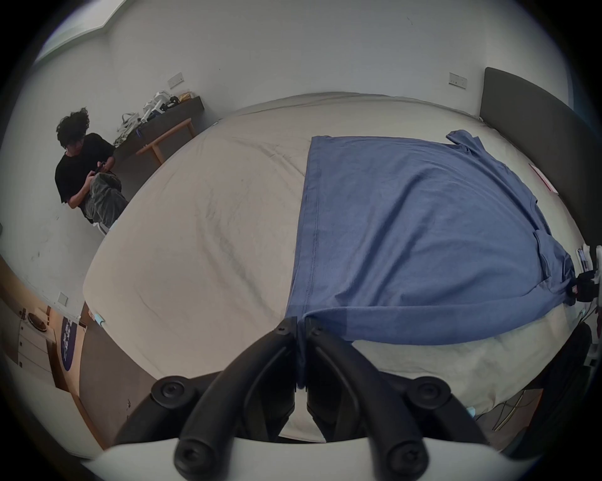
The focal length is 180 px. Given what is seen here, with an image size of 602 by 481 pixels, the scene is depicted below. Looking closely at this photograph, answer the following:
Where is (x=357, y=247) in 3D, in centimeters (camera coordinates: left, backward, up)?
(-7.1, -21.5, -0.8)

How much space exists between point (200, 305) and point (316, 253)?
16.9 centimetres

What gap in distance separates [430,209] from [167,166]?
2.970 ft

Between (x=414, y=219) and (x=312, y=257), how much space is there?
15.7 centimetres

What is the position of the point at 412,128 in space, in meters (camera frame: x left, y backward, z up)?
(-0.381, -0.453, 0.388)

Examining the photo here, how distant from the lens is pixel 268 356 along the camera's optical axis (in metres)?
0.07

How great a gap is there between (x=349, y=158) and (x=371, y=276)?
27.8cm

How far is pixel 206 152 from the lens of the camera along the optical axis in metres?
0.55

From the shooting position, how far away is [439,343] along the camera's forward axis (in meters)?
0.12

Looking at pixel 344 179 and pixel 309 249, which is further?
pixel 344 179

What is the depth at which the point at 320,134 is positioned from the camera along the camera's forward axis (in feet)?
1.52

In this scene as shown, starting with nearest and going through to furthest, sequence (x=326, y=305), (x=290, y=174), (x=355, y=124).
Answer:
(x=326, y=305), (x=290, y=174), (x=355, y=124)

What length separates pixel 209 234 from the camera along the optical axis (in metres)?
0.28

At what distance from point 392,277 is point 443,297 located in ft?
0.22

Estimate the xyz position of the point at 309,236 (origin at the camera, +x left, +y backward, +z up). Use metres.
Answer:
(-0.012, -0.242, 0.007)

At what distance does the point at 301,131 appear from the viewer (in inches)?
19.57

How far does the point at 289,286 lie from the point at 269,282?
2.5cm

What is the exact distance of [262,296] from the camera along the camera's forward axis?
20.1 centimetres

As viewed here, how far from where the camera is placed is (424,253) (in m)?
0.19

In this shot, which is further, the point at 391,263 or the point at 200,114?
the point at 200,114

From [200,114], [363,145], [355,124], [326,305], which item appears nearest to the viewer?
[326,305]

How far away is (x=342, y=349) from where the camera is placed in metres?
0.07

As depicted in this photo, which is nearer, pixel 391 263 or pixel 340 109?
pixel 391 263
